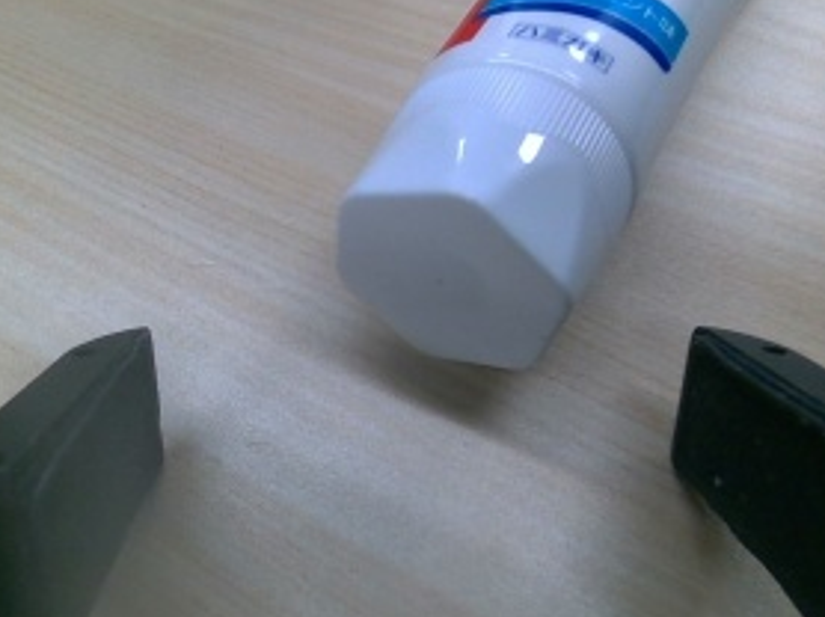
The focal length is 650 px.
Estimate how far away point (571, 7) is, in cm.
9.5
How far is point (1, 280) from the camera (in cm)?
12.3
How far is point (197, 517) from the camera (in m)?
0.102
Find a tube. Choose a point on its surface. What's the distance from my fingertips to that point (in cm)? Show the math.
Where the fingertips would meet: pixel (409, 363), depth ≈ 11.2 cm
Tube: pixel (488, 203), depth ≈ 7.7 cm
Ahead = object depth - fingertip depth = 7.7 - 11.2 = -3.5 cm
Right of the fingertips ≈ 0.7 cm
Down from the fingertips ≈ -2.1 cm
Total distance = √(ahead² + right² + down²) = √((-3.5)² + 0.7² + (-2.1)²) = 4.1 cm
